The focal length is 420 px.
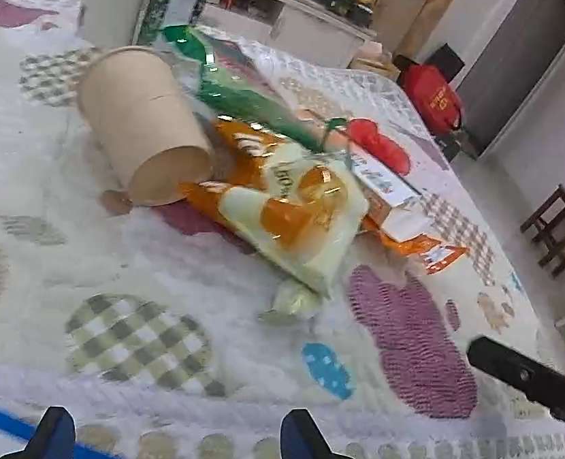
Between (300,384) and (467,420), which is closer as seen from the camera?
(300,384)

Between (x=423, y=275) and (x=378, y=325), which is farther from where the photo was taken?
(x=423, y=275)

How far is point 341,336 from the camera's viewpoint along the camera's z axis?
0.244 m

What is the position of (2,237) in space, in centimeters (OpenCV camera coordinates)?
(-13.8, -0.1, 17.7)

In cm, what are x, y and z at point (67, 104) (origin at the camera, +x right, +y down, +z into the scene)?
(-15.7, -10.4, 28.4)

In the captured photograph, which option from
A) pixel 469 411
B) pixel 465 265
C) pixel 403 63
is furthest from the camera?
pixel 403 63

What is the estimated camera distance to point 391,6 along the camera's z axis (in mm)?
2006

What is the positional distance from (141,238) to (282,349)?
9.8cm

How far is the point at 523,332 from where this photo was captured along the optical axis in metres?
0.402

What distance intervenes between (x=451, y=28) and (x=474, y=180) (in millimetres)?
1081

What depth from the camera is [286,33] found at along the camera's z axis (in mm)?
1762

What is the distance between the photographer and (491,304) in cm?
39.5

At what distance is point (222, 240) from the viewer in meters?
0.254

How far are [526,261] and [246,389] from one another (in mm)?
2664

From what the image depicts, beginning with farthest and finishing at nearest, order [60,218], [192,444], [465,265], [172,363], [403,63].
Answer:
[403,63]
[465,265]
[60,218]
[172,363]
[192,444]

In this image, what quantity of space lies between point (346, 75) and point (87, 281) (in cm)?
68.3

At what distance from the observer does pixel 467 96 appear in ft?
12.594

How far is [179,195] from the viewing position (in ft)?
0.804

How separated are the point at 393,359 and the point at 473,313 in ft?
0.486

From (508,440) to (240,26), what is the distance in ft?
5.957

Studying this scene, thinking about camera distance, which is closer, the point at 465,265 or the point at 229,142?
the point at 229,142

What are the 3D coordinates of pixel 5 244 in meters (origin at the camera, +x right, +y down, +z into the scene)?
(-0.134, 0.003, 0.175)

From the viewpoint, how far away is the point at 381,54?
199.6 cm
